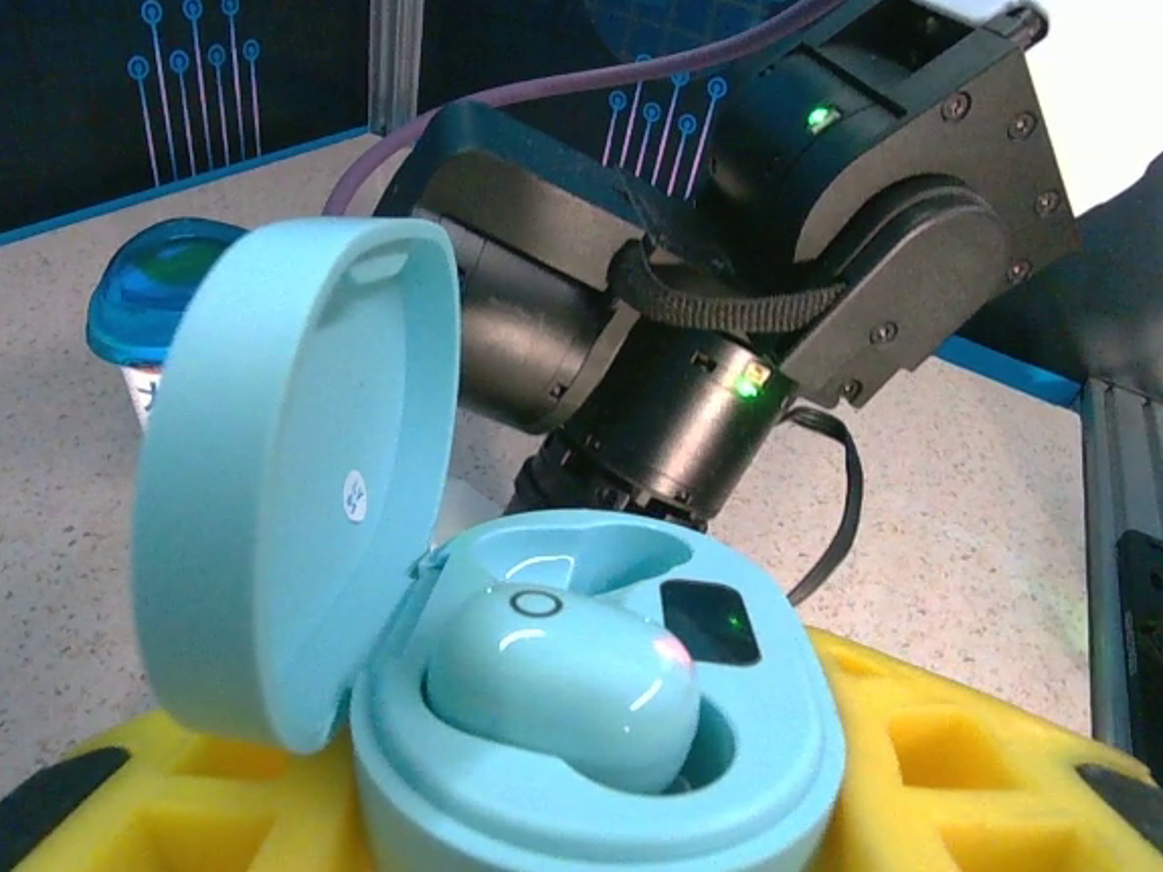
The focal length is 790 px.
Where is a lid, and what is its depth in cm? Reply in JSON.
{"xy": [314, 488], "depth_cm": 6.9}
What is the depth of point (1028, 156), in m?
0.17
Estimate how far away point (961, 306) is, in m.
0.17
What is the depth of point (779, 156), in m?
0.19
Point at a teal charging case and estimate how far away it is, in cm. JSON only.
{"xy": [296, 593], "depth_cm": 6.3}
